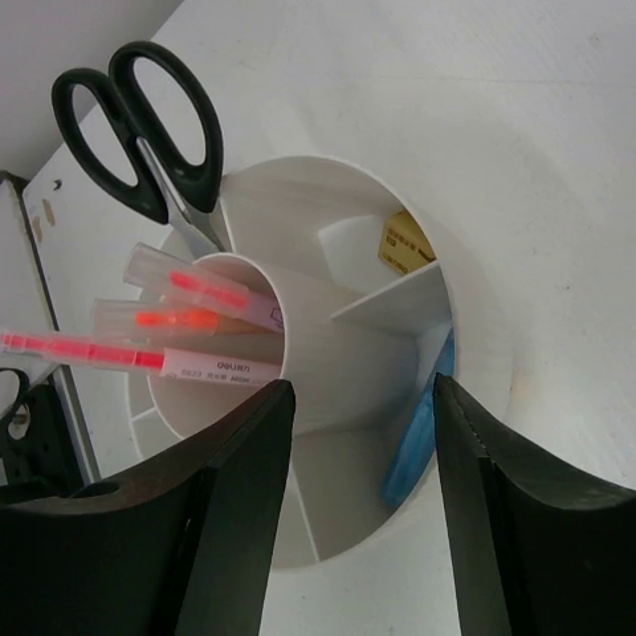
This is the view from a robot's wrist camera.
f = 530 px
Q: Checking: how far is the scissors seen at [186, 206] from my camera right now?
[1] 20.6 cm
[2] 33.4 cm
A: 1
Q: How far is the scissors displaced sideways from the gripper fingers?
[1] left: 7.2 cm
[2] right: 7.2 cm
A: 1
